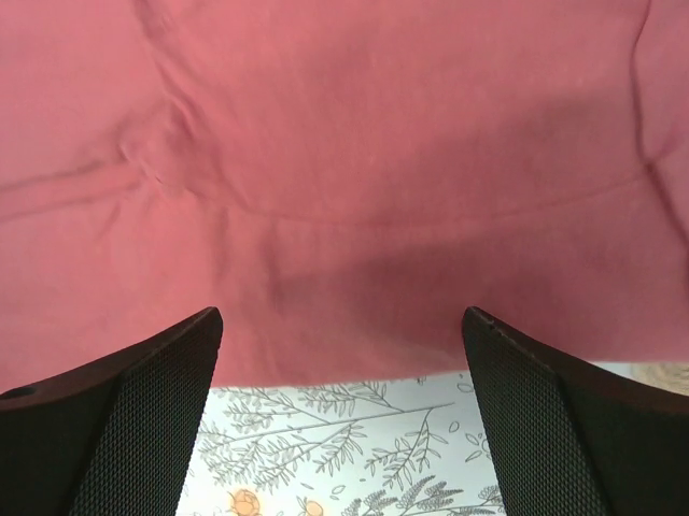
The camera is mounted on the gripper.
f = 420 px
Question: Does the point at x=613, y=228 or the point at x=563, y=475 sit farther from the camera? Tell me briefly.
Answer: Probably the point at x=613, y=228.

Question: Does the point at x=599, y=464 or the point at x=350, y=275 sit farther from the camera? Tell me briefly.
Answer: Probably the point at x=350, y=275.

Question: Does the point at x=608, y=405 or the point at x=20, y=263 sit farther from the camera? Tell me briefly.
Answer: Probably the point at x=20, y=263.

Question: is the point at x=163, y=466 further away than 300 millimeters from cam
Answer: No.

